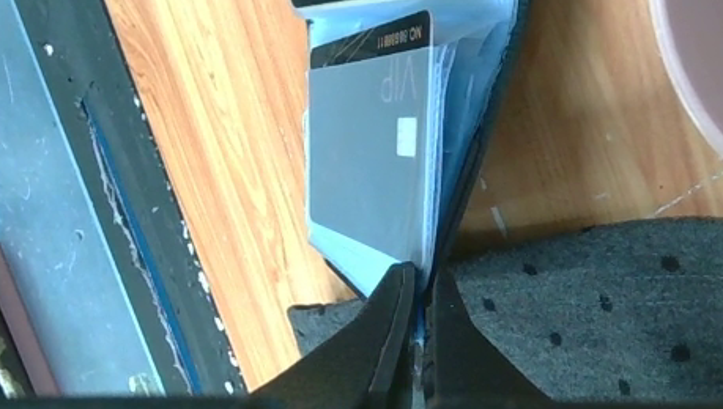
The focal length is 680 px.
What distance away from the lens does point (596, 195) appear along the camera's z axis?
0.16 meters

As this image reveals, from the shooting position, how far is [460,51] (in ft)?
0.44

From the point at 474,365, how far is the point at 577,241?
0.08 meters

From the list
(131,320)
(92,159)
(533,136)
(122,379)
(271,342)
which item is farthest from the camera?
(122,379)

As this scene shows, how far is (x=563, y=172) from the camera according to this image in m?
0.16

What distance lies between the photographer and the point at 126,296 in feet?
1.51

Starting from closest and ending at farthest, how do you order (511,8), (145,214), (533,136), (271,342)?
(511,8) < (533,136) < (271,342) < (145,214)

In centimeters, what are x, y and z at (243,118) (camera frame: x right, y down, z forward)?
(-4.6, -3.4, 27.7)

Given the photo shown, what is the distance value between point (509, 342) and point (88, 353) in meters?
0.48

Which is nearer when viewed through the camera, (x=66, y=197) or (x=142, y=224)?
(x=142, y=224)

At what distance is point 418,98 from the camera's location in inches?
5.48

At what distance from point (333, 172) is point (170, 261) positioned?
0.23 m

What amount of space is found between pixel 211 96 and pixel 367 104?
0.15 metres

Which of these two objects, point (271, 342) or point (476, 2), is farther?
point (271, 342)

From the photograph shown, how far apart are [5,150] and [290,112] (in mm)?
427

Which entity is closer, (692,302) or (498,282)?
(692,302)

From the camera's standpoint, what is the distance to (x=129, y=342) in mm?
489

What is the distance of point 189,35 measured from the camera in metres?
0.29

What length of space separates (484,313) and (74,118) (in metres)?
0.32

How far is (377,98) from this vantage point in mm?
157

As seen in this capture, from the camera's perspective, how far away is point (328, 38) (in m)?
0.18

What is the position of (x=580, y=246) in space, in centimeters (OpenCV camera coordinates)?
(5.4, 1.0, 16.1)

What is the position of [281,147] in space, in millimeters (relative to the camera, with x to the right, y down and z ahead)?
(-29, -22, 262)
